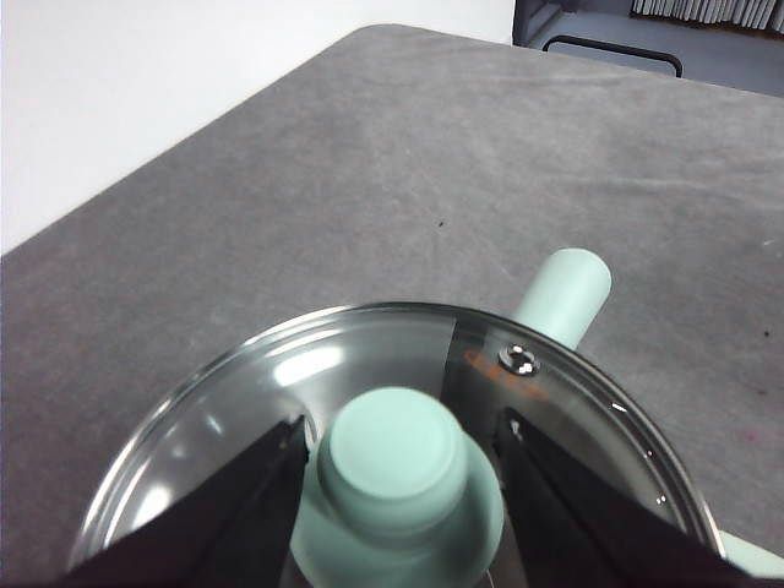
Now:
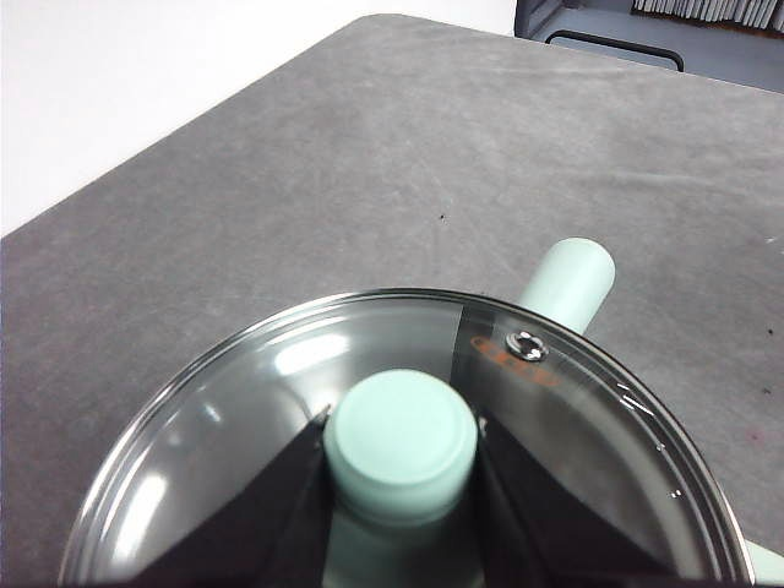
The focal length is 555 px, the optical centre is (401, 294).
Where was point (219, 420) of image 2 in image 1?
[221, 431]
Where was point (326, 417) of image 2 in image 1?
moved
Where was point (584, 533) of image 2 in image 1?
on the gripper
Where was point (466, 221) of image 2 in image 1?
[465, 228]
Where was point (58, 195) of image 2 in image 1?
[64, 208]
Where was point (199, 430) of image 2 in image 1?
[201, 441]
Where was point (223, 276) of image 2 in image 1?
[227, 285]
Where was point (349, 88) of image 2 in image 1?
[349, 98]
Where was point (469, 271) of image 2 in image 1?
[469, 277]
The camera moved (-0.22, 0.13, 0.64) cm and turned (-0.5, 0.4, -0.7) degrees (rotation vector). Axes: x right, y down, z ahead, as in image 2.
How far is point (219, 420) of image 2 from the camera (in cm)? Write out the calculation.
Match in image 1: (221, 431)
Lens distortion: small
Corrected for the turn = (221, 431) rotated by (0.5, -0.4, 0.7) degrees = (215, 424)
Disparity in x = 215 - 219 = -4 px, too small to triangulate
Depth ~ 17.2 cm
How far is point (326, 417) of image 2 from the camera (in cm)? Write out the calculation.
Match in image 1: it moved, so can't triangulate
Depth ~ 11.5 cm
